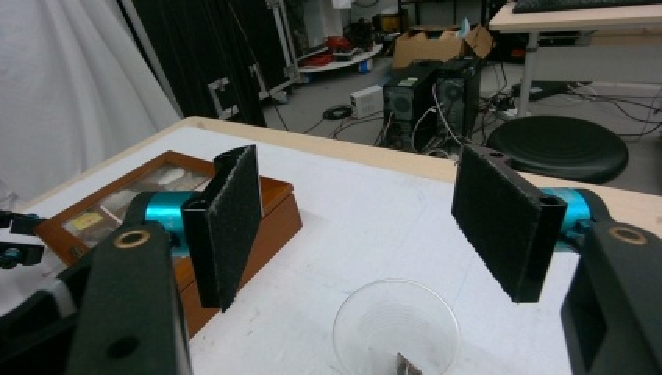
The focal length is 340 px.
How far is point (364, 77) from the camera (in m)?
2.881
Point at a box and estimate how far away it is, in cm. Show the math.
Pixel: (428, 42)
Endpoints: (395, 49), (493, 37)
Size in pixels = √((493 - 395)² + (49 - 37)²) = 99 px
Physical size ≈ 69.7 cm
Distance = focal length · physical size / size in pixels = 340 · 69.7 / 99 = 239.4 cm
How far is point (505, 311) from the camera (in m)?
0.284
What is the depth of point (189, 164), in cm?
48.2
